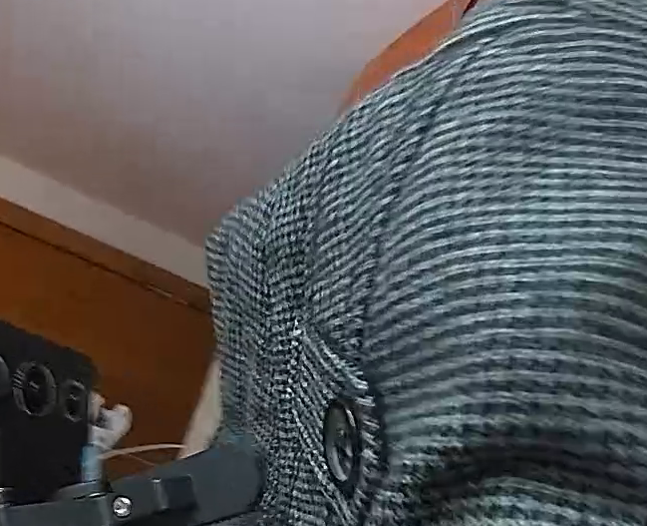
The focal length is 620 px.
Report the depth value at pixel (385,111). 0.122m from the camera.
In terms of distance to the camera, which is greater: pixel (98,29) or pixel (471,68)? That's pixel (98,29).
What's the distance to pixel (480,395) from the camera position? Around 0.079m.
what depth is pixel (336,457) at I'd say 0.110m.
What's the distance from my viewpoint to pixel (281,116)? Close to 0.703m.
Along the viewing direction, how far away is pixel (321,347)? About 0.125m.
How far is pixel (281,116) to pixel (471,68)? approx 0.619m
